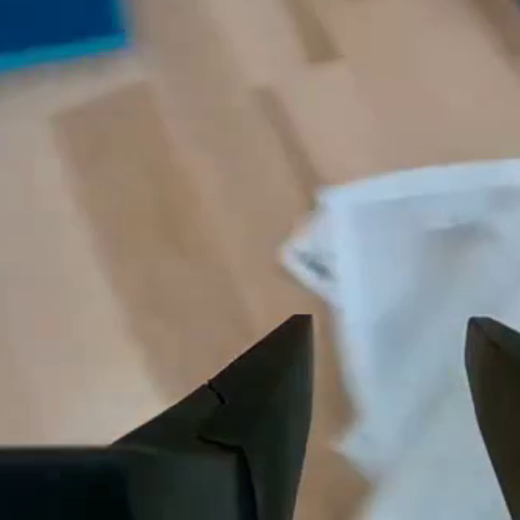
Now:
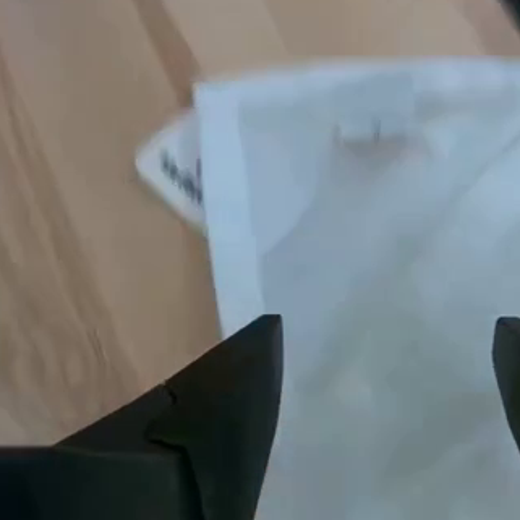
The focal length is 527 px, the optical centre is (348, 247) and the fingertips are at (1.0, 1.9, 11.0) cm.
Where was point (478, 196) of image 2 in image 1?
out of view
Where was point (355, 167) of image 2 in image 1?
[446, 252]
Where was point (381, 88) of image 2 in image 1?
[462, 182]
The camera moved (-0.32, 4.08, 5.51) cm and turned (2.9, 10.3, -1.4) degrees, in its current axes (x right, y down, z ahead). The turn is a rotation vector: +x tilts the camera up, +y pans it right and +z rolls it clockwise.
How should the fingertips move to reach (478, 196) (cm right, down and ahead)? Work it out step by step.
Same point in image 1: out of view, so can't triangulate
Depth ≈ 16.0 cm
Right of the camera = (x - centre x) × depth / focal length = (478 - 348) × 16.0 / 527 = 3.9 cm
Down from the camera = (y - centre y) × depth / focal length = (196 - 247) × 16.0 / 527 = -1.5 cm
From the fingertips = (right, down, depth) - fingertips = (3.9, -1.5, 16.0) - (1.0, 1.9, 11.0) = (2.9, -3.4, 5.0) cm
Between the fingers? no
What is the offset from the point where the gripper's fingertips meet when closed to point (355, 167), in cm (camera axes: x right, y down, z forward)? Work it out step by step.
Same point in image 1: (446, 252)
Lens distortion: small
Corrected for the turn = (446, 252) rotated by (-2.9, -10.3, 1.4) degrees = (350, 280)
Disparity in y = 280 - 167 = 113 px
Pixels from centre = 280 - 247 = 33 px
Depth = (focal length × move down - pixels from centre × move ahead) / disparity = (527 × 4.08 - 33 × 5.51) / 113 = (2150.16 - 181.83) / 113 = 1968.33 / 113 = 17.4 cm
Right of the camera = (x - centre x) × depth / focal length = (355 - 348) × 17.4 / 527 = 0.2 cm
Down from the camera = (y - centre y) × depth / focal length = (167 - 247) × 17.4 / 527 = -2.6 cm
From the fingertips = (right, down, depth) - fingertips = (0.2, -2.6, 17.4) - (1.0, 1.9, 11.0) = (-0.8, -4.5, 6.4) cm
Between the fingers? no
